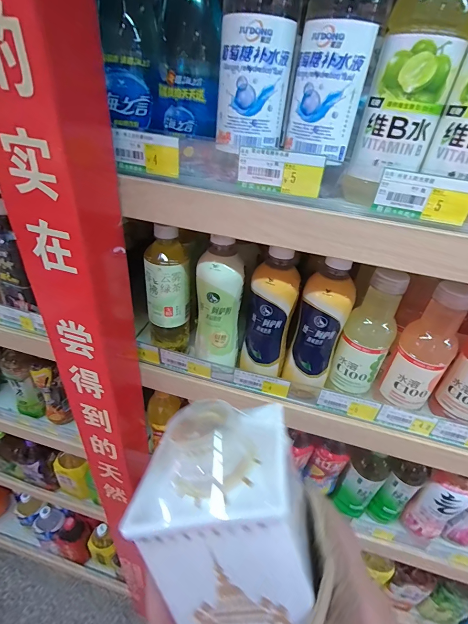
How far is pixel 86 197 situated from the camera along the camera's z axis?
32.3 centimetres

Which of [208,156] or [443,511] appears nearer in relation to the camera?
[208,156]

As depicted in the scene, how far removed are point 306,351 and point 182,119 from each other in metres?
0.311

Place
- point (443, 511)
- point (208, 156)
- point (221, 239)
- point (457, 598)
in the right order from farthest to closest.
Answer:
point (457, 598)
point (443, 511)
point (221, 239)
point (208, 156)

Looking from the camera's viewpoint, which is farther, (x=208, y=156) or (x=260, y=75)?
(x=208, y=156)

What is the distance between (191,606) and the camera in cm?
15.3

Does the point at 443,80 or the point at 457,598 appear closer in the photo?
the point at 443,80

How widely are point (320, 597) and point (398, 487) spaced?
1.692 feet

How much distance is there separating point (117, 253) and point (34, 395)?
0.467m

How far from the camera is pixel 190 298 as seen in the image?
46.3cm

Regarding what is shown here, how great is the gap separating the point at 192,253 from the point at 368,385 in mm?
318

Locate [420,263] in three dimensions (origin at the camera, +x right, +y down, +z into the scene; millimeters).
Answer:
(179, -46, 309)

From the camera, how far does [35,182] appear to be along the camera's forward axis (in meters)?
0.276

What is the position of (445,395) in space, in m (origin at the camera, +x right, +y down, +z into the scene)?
(0.293, 0.115, 0.446)

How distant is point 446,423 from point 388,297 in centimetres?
18.3

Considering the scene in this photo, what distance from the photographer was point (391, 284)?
38.5cm

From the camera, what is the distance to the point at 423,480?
1.809 ft

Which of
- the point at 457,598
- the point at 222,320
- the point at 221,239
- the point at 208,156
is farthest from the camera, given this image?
the point at 457,598

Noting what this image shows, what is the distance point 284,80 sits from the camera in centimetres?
30.2

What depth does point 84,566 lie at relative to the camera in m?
1.145

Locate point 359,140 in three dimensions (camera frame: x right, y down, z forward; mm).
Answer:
(121, -164, 310)

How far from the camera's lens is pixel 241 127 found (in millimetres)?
313

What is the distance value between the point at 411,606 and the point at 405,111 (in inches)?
41.10
